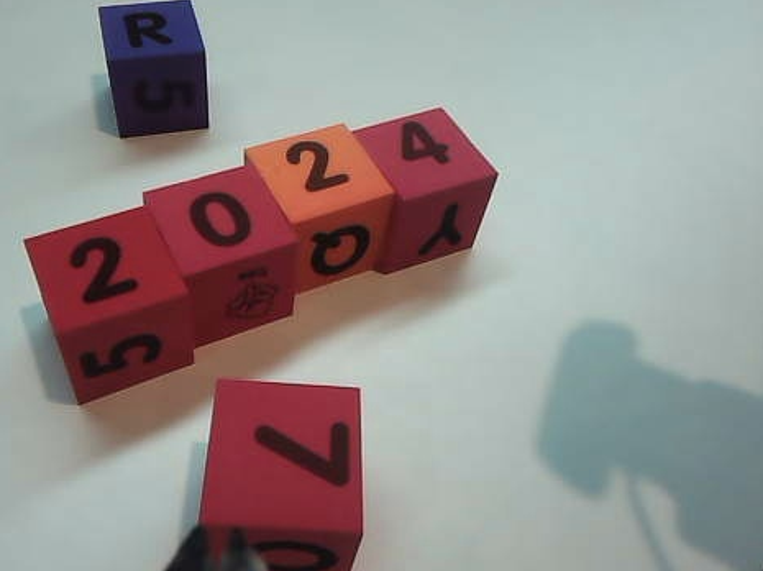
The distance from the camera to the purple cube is 381 mm.
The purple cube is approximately 50 mm in width.
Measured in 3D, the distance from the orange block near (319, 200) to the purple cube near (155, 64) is 129 mm.
